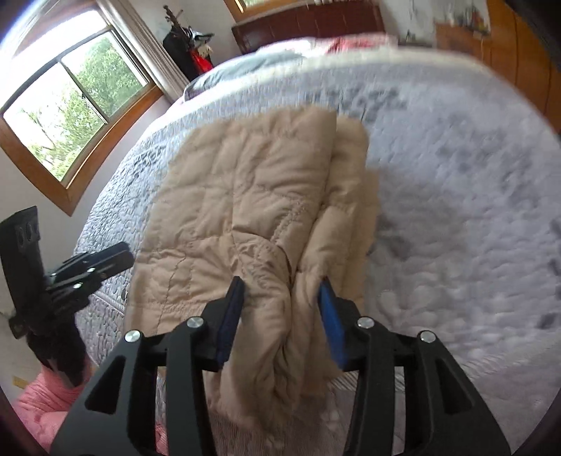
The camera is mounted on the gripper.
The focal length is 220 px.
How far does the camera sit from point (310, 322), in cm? Approximately 11.9 cm.
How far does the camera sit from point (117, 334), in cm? Approximately 25.4 cm.
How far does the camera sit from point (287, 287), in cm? Approximately 12.7 cm.
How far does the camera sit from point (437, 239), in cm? Approximately 17.1 cm.
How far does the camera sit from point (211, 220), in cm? Approximately 17.0 cm.
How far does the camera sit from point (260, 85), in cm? Approximately 51.2 cm.
